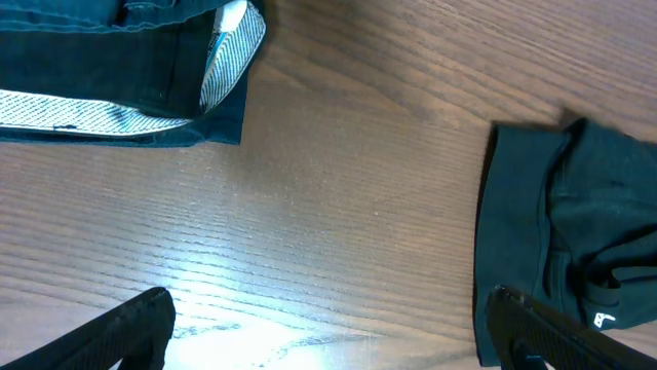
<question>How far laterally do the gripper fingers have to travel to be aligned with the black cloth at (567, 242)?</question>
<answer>217 millimeters to the right</answer>
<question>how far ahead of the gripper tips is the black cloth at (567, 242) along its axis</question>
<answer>Around 180 millimeters</answer>
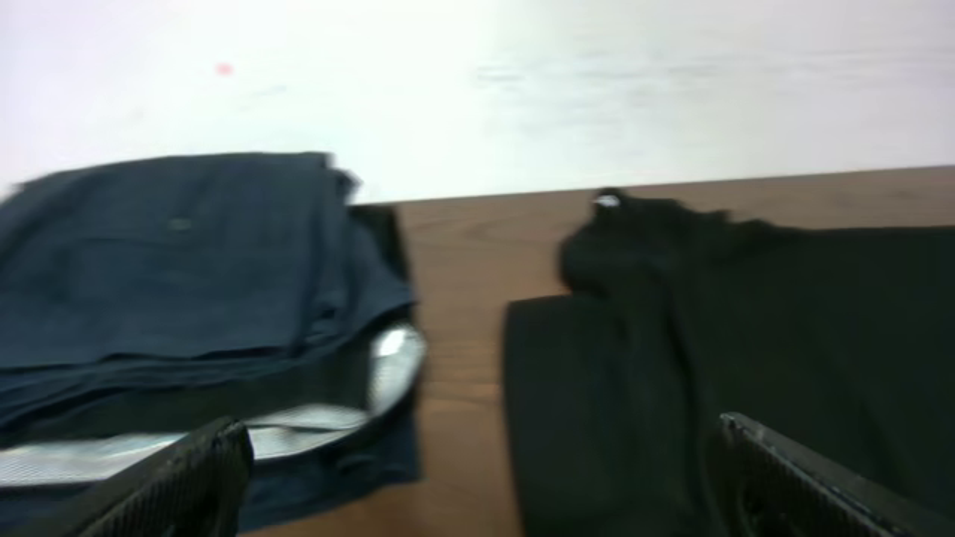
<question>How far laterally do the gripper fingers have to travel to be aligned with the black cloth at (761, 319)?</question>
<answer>220 millimeters to the right</answer>
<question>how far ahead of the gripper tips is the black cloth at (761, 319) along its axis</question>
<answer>Around 252 millimeters</answer>
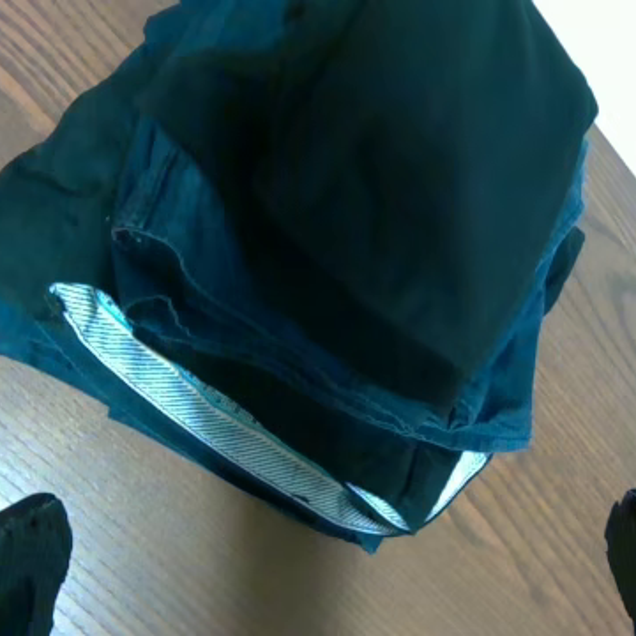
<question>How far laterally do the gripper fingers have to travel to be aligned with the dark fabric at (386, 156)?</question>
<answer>19 millimeters to the right</answer>
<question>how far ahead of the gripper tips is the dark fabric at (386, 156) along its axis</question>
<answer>Around 176 millimeters</answer>
